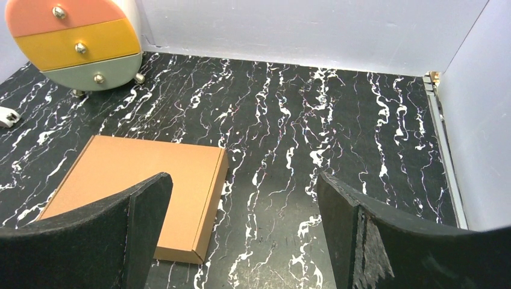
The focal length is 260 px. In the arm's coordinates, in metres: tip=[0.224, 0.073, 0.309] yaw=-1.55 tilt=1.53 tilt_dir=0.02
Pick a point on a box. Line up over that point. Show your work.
Box: pixel (117, 162)
Going straight down, the gripper lands at: (264, 282)
Gap right in the picture ≈ -0.247 m
Gap up in the picture ≈ 0.185 m
Picture right, in the arm's axes = (cos(yaw), sin(yaw)) = (cos(-1.55), sin(-1.55)) = (0.021, -1.000)
Picture up, in the arm's axes = (-sin(yaw), cos(yaw)) = (1.000, 0.021)
Move = gap right × picture right + gap up × picture up = -0.247 × (0.021, -1.000) + 0.185 × (1.000, 0.021) = (0.180, 0.251) m
Target = tip + move = (0.224, 0.073) + (0.180, 0.251) = (0.404, 0.324) m
Distance to move = √(0.180² + 0.251²) = 0.309 m
Already lined up (within 0.02 m)? 0.309 ≥ 0.02, so no
